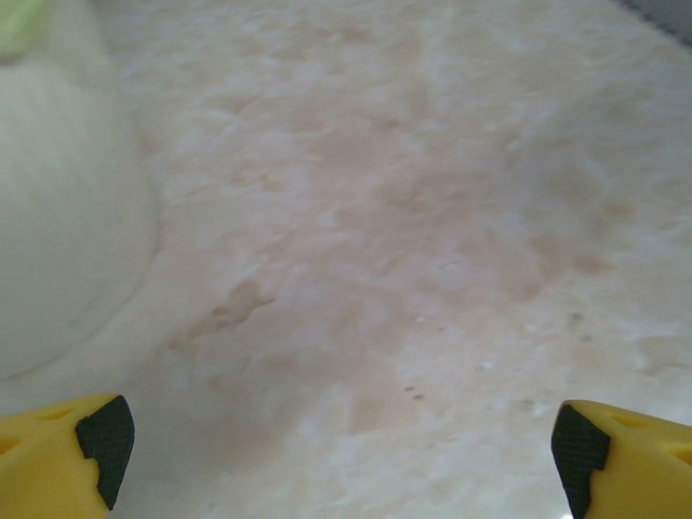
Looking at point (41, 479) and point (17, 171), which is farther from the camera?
point (17, 171)

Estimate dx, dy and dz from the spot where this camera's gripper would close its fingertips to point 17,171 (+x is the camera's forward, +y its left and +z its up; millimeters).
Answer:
(71, 127, 70)

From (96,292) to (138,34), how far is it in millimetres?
304

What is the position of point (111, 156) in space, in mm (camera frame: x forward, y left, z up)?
(222, 120, 56)

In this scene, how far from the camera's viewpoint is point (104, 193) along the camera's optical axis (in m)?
0.223

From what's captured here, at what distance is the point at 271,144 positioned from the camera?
37.2cm

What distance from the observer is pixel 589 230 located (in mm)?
358

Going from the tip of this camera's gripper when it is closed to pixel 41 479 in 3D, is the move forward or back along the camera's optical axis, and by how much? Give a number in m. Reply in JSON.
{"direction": "back", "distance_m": 0.026}

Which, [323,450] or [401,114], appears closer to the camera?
[323,450]

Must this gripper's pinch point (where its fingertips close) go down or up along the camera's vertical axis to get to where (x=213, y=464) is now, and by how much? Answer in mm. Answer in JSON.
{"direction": "down", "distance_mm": 87}

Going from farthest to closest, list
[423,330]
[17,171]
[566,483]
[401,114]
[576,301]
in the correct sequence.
[401,114] > [576,301] > [423,330] > [17,171] > [566,483]

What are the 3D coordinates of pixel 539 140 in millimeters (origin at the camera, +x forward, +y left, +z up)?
(403, -191, 117)

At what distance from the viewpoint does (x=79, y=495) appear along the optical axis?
0.078 meters

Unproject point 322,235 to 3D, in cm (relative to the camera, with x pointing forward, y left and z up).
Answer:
(33.4, 1.3, 2.2)

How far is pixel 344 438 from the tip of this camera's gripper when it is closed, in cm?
18.9

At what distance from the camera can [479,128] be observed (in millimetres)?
403

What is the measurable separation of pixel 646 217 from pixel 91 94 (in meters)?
0.424

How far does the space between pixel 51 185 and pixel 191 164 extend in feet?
0.583

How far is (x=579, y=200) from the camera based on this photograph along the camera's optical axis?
37.3 cm

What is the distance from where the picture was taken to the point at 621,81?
0.455 metres

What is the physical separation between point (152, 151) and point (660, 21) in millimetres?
609

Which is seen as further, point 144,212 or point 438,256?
point 438,256

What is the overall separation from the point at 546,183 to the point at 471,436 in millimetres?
234

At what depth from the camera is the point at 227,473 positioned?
25.2 cm

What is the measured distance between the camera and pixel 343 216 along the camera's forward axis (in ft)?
1.127

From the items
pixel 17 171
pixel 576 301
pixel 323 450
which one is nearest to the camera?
pixel 17 171

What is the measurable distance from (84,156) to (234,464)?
18.9cm
